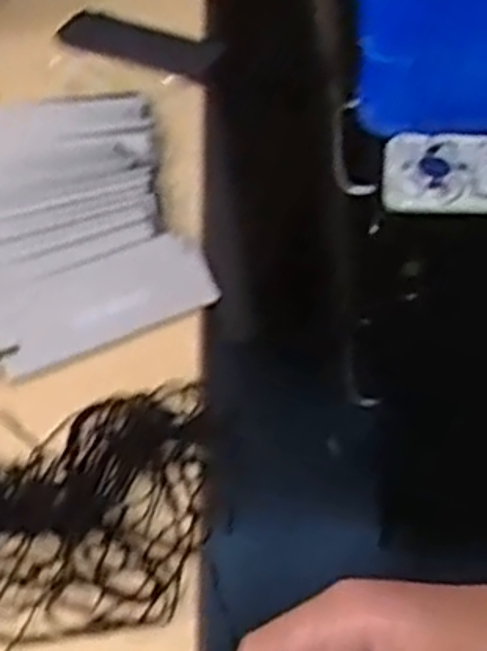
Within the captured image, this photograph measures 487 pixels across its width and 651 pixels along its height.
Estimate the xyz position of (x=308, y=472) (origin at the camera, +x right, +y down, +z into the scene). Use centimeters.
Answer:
(8.3, 18.8, 121.9)

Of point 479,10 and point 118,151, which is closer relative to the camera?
point 118,151

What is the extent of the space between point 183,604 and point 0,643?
8.5 cm

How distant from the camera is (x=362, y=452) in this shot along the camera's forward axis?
1.230m

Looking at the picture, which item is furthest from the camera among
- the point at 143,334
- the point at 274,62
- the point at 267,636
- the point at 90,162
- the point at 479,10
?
the point at 274,62

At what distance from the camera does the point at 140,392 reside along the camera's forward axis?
1.687 ft

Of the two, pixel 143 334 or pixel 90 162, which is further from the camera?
pixel 90 162

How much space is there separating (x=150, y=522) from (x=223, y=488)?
717 millimetres

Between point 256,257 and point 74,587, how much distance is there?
0.888m

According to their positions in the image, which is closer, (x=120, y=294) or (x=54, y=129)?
(x=120, y=294)

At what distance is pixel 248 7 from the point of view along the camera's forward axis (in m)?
0.962

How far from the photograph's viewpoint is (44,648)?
431 millimetres

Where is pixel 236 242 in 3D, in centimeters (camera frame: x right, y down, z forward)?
(-0.9, -10.8, 128.0)

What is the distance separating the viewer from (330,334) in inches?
55.12

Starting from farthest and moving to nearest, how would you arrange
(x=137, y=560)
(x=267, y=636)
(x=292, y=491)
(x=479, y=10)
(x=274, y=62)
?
(x=292, y=491) → (x=274, y=62) → (x=479, y=10) → (x=137, y=560) → (x=267, y=636)

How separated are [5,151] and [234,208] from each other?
23.89 inches

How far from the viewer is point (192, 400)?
0.507m

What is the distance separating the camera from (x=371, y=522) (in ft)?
3.816

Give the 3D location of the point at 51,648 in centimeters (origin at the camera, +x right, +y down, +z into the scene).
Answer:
(-8.7, 14.6, 43.1)

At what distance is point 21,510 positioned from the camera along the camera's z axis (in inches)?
18.62

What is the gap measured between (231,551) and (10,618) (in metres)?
0.742

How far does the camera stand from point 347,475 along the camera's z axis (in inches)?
48.29

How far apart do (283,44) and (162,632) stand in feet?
2.192
